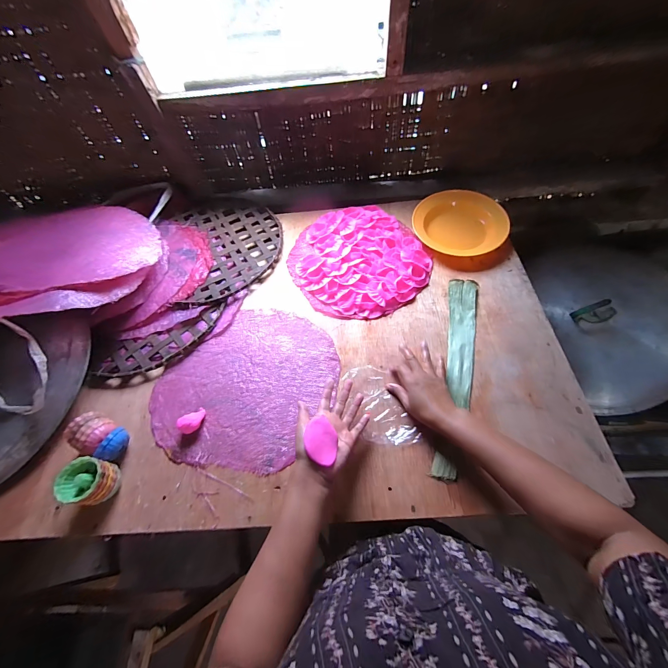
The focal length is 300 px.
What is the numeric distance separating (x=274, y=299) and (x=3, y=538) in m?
0.60

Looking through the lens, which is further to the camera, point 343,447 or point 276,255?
point 276,255

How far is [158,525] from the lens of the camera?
1.567 ft

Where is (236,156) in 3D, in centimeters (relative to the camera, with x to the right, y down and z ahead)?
(-28.8, -52.7, 88.9)

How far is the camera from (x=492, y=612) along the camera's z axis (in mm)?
246

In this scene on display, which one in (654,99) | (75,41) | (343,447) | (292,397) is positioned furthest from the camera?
(654,99)

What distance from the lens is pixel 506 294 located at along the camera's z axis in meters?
0.66

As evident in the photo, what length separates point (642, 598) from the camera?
0.23 meters

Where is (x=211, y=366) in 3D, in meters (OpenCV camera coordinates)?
(-0.251, 0.066, 0.615)

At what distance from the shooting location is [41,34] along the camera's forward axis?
64.5 centimetres

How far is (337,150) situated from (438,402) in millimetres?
766

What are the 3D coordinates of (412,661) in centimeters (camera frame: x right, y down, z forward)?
(5.8, 24.2, 22.1)

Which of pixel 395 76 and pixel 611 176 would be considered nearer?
pixel 395 76

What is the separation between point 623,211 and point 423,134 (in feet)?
2.36

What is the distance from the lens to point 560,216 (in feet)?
2.99

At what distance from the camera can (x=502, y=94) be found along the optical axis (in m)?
0.74

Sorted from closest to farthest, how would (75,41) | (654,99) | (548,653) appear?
1. (548,653)
2. (75,41)
3. (654,99)

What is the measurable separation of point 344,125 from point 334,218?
0.26 m

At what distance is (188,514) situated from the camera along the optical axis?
1.561 feet

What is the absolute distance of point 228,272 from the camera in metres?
0.72

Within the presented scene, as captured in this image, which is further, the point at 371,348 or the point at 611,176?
the point at 611,176

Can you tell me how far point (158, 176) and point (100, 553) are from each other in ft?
4.78

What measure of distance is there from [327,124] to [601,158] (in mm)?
862
